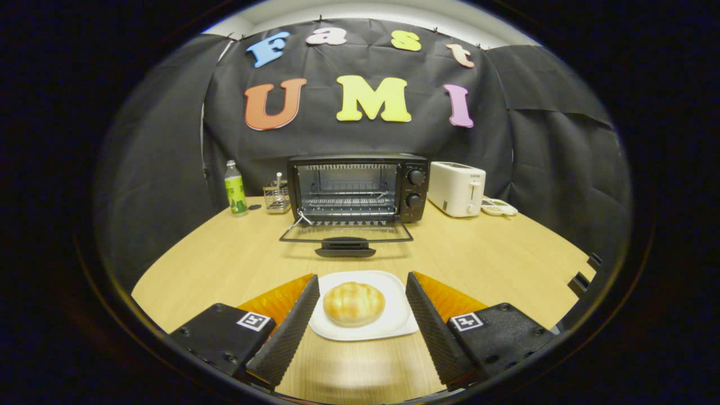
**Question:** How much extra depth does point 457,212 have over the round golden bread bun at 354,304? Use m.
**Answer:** 0.311 meters.

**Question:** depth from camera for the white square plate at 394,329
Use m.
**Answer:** 0.167 meters.

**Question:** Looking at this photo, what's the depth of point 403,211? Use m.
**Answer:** 0.429 meters.

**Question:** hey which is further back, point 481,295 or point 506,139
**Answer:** Point 506,139.

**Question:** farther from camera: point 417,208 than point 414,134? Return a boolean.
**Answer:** False

